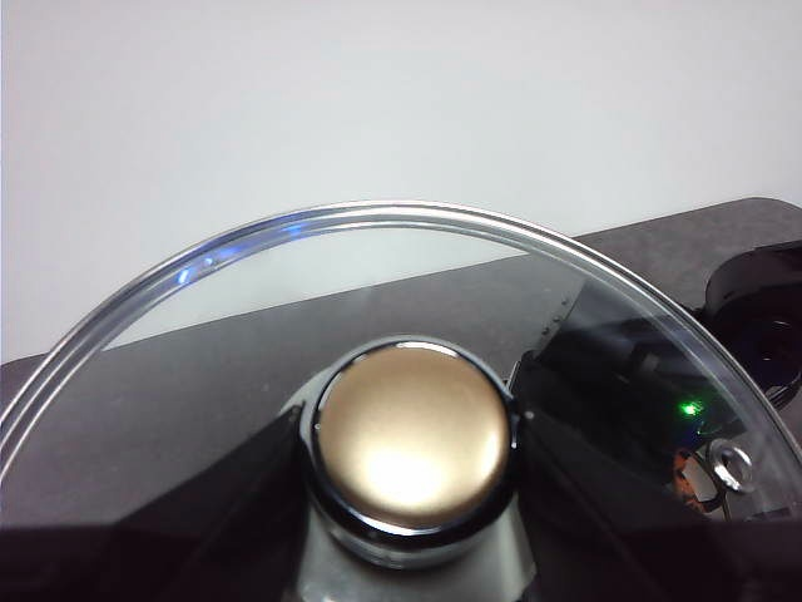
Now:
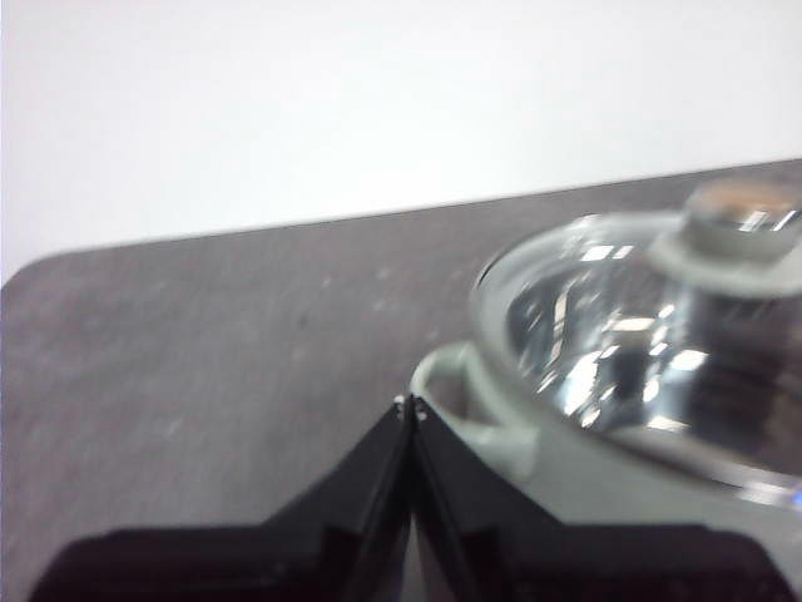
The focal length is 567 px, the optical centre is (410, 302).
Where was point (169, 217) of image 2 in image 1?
hidden
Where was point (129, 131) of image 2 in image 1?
[72, 262]
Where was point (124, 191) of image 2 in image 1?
[70, 313]
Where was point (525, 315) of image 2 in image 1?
hidden
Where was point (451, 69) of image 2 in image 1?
[362, 183]
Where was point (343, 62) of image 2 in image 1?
[266, 187]
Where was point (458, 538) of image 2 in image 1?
on the gripper
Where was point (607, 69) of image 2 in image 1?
[493, 171]
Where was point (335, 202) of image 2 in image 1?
[266, 299]
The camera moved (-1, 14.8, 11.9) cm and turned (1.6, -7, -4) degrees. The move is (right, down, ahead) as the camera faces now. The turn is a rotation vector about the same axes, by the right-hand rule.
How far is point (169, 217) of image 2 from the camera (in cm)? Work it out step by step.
In image 1: hidden, so can't triangulate
Depth by eye ~ 74.4 cm
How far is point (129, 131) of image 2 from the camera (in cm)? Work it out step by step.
In image 1: (72, 262)
Lens distortion: small
Corrected for the turn = (72, 262) rotated by (-1.6, 7, 4) degrees = (163, 260)
Shift in y = 260 - 131 = 129 px
Pixels from centre = 260 - 302 = -42 px
Depth = (focal length * move down - pixels from centre * move ahead) / shift = (567 * 14.8 - (-42) * 11.9) / 129 = (8391.6 - (-499.8)) / 129 = 8891.4 / 129 = 68.9 cm
